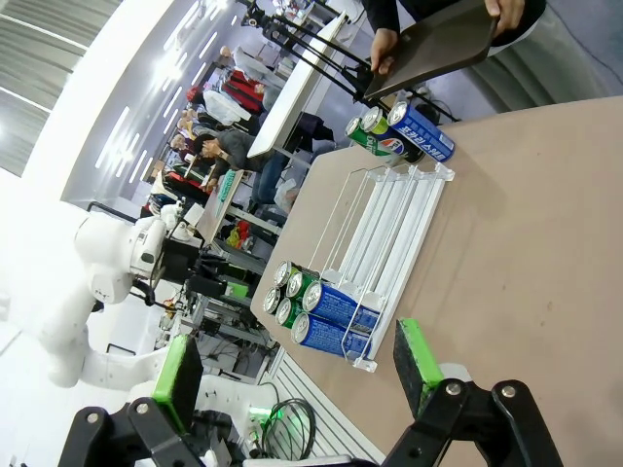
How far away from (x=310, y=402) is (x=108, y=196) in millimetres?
4376

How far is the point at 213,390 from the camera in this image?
0.966 metres

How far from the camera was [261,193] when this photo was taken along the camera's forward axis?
10.593 feet

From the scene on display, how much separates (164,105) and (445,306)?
15.464 feet

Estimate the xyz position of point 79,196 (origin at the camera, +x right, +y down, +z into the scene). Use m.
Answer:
(-2.752, -0.543, 3.556)

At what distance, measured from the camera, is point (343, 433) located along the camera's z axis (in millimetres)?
757

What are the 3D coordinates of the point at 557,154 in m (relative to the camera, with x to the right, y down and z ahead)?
(0.346, -0.124, 0.407)

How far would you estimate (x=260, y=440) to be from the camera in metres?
0.954

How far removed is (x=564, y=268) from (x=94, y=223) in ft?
2.445

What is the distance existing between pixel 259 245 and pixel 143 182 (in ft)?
7.391

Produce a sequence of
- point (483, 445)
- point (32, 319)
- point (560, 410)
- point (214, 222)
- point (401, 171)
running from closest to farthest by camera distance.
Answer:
point (483, 445), point (560, 410), point (401, 171), point (214, 222), point (32, 319)

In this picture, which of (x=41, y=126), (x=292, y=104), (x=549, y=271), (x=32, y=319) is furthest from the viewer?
(x=32, y=319)

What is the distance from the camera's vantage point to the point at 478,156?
21.74 inches

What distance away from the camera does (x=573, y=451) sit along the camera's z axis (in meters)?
0.242

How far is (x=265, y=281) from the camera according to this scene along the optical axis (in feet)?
3.845

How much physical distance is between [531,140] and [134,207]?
5031 mm

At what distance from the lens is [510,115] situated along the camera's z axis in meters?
0.513

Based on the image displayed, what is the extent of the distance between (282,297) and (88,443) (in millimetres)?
603

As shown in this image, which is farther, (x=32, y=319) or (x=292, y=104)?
(x=32, y=319)

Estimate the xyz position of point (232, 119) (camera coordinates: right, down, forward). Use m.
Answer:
(-0.925, -1.424, 3.890)

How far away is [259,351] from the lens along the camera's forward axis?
10.098 ft

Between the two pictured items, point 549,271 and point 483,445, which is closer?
point 483,445

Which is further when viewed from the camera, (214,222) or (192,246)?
(214,222)
